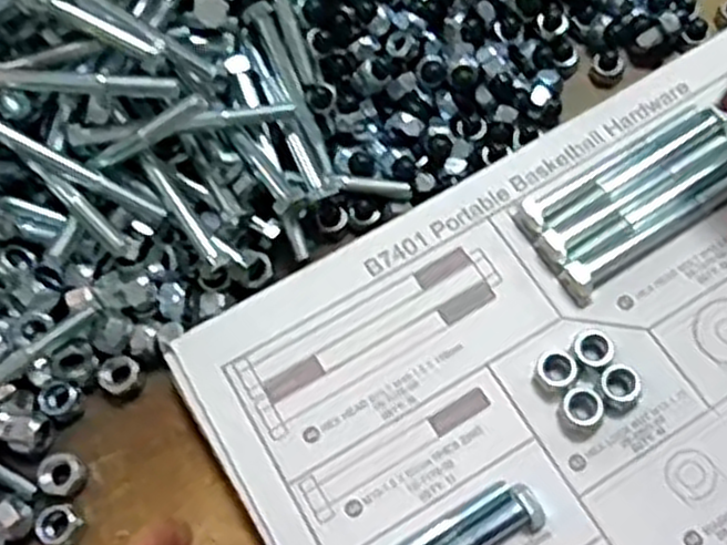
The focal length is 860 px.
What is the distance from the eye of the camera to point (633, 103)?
42.8cm

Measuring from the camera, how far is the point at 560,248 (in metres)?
0.388

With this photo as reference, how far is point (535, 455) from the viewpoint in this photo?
364mm

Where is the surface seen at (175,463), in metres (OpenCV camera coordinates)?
(-0.085, 0.087, 0.401)

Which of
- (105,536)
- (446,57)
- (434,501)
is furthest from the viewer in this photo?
(446,57)

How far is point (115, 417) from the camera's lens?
41.5 cm

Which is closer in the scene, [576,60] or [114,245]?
[114,245]

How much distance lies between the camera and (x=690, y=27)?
1.473ft

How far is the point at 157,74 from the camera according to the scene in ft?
1.302

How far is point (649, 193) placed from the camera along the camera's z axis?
1.313 feet

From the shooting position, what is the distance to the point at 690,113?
415 mm

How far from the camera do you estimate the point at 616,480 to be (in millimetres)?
356

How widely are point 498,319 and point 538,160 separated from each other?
0.284ft

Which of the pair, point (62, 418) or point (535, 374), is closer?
point (535, 374)

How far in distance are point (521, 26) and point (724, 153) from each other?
12.4 cm

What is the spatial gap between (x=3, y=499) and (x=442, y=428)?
201 mm

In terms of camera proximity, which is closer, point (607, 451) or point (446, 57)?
point (607, 451)

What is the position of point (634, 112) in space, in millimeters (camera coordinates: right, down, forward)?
(137, -81, 426)

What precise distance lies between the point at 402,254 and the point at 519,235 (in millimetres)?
56

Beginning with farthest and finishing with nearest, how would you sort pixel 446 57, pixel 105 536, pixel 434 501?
pixel 446 57
pixel 105 536
pixel 434 501

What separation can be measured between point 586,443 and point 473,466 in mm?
49

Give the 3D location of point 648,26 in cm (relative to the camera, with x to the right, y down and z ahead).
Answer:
(15.2, -13.1, 44.8)

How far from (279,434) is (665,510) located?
166 millimetres
